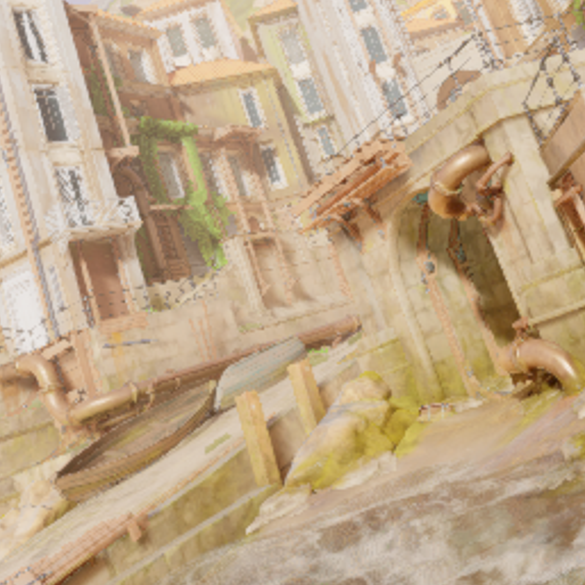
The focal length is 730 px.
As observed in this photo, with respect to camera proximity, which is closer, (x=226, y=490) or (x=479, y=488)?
(x=479, y=488)

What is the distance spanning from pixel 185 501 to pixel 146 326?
1078 centimetres

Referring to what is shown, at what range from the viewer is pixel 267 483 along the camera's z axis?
1711 cm

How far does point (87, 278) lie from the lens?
3163 cm

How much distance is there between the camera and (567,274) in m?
13.1

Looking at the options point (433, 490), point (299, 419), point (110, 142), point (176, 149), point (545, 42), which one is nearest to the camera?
point (433, 490)

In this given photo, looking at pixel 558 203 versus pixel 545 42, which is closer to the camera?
pixel 558 203

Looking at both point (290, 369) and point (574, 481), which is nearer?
point (574, 481)

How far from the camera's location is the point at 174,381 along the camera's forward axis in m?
25.3

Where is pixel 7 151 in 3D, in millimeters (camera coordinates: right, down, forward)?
(-11027, -5991, 31890)

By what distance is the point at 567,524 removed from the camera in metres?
8.23

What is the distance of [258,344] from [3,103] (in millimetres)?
14757

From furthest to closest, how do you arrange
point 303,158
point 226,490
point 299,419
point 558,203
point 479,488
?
point 303,158
point 299,419
point 226,490
point 558,203
point 479,488

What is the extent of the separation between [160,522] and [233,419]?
22.5 ft

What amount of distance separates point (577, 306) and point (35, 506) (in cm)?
1519

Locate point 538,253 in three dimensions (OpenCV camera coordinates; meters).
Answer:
(4.89, -0.74, 13.97)

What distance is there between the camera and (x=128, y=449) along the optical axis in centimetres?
2295

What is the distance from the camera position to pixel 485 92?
14.0 meters

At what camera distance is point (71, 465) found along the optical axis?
70.0 feet

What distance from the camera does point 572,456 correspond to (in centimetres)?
992

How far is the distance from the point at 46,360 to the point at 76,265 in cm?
751

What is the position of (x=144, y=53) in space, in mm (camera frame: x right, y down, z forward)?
(-8722, -14665, 45145)

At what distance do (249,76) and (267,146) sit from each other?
185 inches
